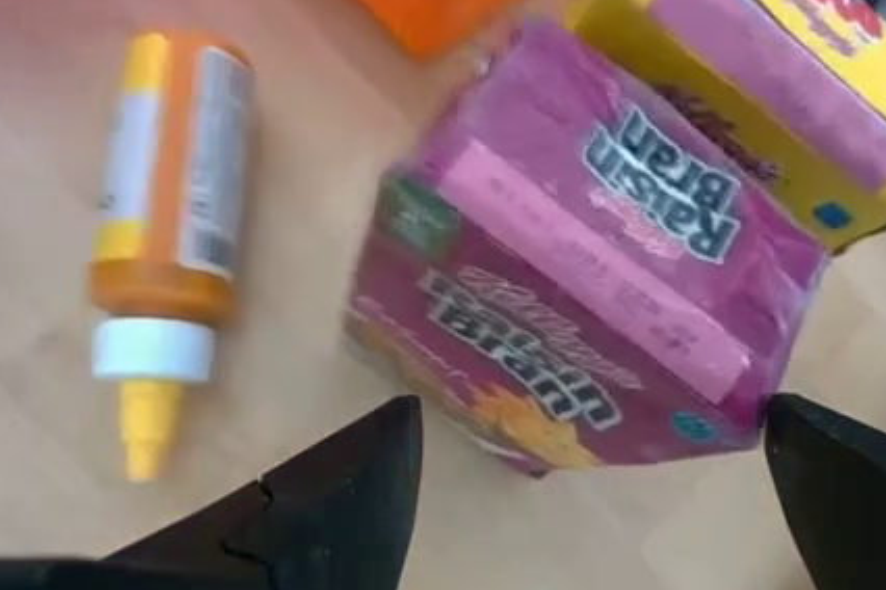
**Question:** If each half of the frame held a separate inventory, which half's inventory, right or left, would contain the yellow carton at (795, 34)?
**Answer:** right

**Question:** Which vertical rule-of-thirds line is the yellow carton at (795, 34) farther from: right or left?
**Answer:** left

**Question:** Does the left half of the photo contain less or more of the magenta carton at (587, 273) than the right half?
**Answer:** less

